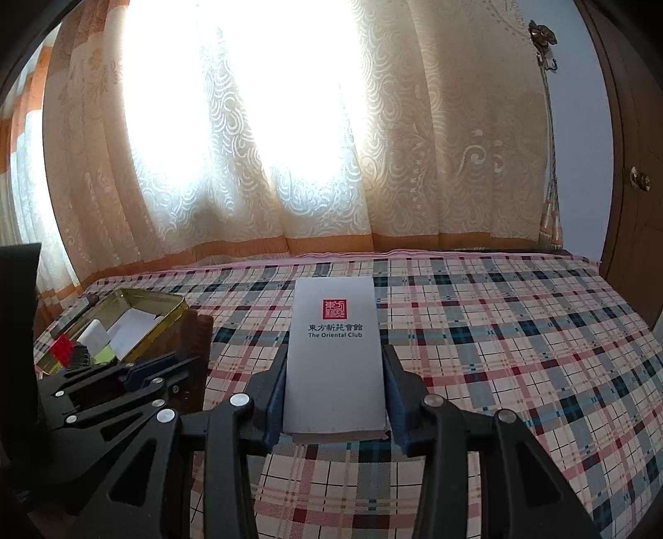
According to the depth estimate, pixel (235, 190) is 36.9 centimeters from the camera.
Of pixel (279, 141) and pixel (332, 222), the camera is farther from pixel (332, 222).
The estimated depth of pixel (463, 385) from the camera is 17.3 centimeters.
